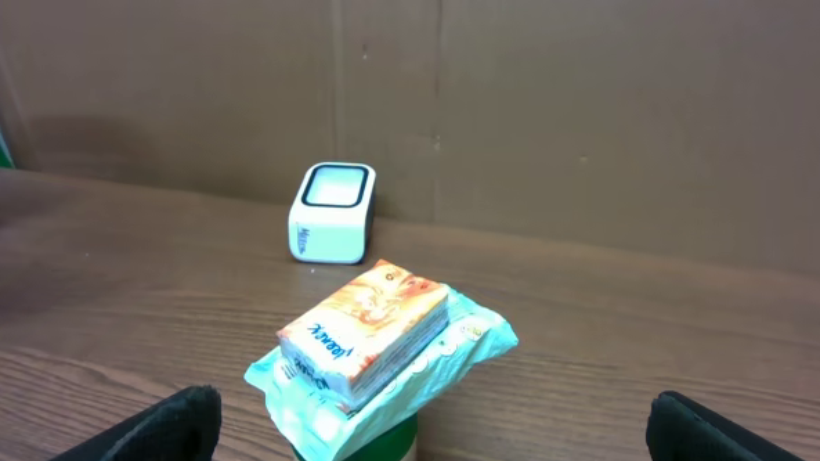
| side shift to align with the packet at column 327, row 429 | 0.048 meters to the left. |
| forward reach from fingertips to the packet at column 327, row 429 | 0.072 meters. |
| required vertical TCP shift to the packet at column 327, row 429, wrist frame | 0.082 meters down. |
